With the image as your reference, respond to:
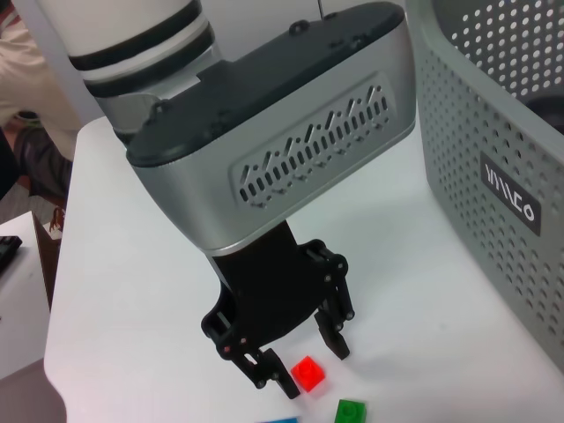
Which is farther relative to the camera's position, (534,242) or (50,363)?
(50,363)

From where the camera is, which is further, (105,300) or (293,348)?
(105,300)

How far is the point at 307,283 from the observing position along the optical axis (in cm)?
26.0

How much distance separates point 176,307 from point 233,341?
0.563ft

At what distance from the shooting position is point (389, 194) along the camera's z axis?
449mm

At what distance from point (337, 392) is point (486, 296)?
117 mm

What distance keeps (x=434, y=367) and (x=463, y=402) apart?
2.7 cm

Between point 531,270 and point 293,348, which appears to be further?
point 293,348

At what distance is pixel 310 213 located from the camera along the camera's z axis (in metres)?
0.458

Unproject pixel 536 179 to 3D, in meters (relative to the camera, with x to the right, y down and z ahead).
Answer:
(0.113, -0.016, 0.245)

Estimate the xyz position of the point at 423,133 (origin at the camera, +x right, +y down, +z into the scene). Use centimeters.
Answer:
(10.1, -6.0, 39.8)

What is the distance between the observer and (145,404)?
361 millimetres

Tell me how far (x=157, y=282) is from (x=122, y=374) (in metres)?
0.085

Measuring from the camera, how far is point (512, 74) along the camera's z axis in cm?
43.8

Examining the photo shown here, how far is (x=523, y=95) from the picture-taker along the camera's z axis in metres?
0.454

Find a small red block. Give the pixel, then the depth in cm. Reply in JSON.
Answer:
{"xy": [309, 374], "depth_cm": 34.1}

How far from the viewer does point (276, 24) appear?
729mm

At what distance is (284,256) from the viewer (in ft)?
0.801
